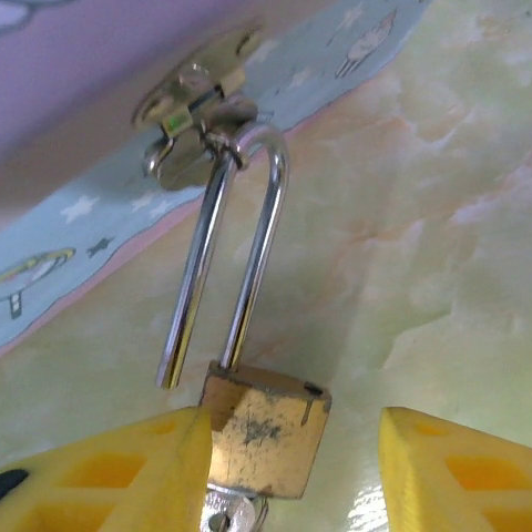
The TCP must translate sideways to align with the padlock at pixel [266, 430], by 6 mm to the left.
The left-right offset of the key at pixel [232, 513] with respect to the end effector is 15 mm to the left.
